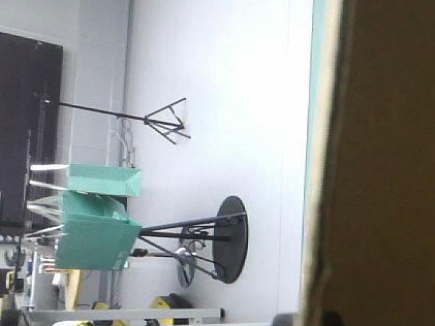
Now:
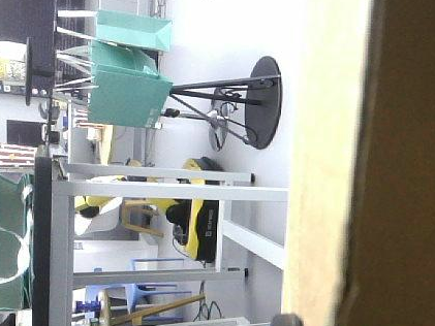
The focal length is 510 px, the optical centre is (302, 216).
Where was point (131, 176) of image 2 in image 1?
[97, 321]
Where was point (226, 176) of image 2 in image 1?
[195, 313]
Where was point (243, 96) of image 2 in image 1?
[210, 233]
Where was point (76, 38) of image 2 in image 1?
[48, 189]
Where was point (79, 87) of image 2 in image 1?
[48, 235]
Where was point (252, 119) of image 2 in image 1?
[220, 254]
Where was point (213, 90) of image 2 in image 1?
[181, 229]
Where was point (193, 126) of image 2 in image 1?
[161, 264]
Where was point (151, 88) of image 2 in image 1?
[120, 232]
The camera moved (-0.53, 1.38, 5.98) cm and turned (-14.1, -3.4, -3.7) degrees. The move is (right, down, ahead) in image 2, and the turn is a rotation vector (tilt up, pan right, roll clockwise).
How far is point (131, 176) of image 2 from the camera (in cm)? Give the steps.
Same point in image 1: (97, 321)
Lens distortion: small
Without the rotation = (97, 321) rotated by (14.1, 3.4, 3.7) degrees = (132, 181)
Disparity in y = 181 - 176 = 5 px, too small to triangulate
Depth by eye ≈ 265.2 cm
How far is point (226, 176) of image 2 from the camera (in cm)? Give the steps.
Same point in image 1: (195, 313)
Lens distortion: small
Without the rotation = (195, 313) rotated by (14.1, 3.4, 3.7) degrees = (226, 180)
Disparity in y = 180 - 176 = 4 px, too small to triangulate
Depth by eye ≈ 278.3 cm
